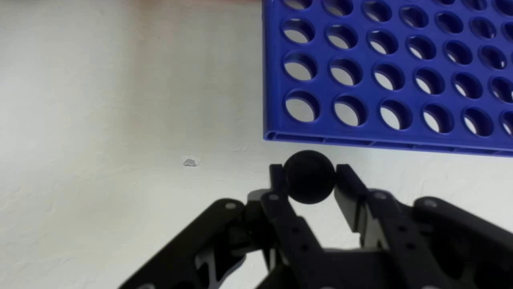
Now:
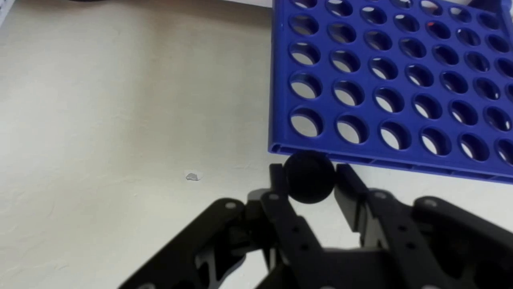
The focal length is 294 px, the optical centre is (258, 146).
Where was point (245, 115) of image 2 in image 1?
[241, 96]
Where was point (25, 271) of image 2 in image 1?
[31, 264]
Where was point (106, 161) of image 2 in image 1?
[101, 151]
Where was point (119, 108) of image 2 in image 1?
[110, 95]
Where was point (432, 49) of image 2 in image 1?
[435, 16]
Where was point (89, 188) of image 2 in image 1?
[87, 180]
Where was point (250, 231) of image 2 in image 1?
on the gripper
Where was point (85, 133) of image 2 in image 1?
[76, 123]
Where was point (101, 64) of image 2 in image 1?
[87, 50]
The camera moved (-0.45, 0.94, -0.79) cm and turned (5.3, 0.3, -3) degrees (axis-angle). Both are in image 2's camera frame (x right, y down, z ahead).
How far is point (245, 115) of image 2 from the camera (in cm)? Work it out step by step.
In image 1: (241, 96)
Lens distortion: small
Corrected for the turn = (241, 96) rotated by (-5.3, -0.3, 3) degrees = (242, 123)
Disparity in y = 123 - 115 = 8 px, too small to triangulate
Depth ≈ 36.4 cm
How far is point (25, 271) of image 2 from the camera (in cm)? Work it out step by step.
In image 1: (31, 264)
Lens distortion: small
Corrected for the turn = (31, 264) rotated by (-5.3, -0.3, 3) degrees = (12, 285)
Disparity in y = 285 - 271 = 14 px
Pixels from centre = 285 - 146 = 139 px
Depth = (focal length * move down - pixels from centre * move ahead) / disparity = (294 * 0.94 - 139 * (-0.79)) / 14 = (276.36 - (-109.81)) / 14 = 386.17 / 14 = 27.6 cm
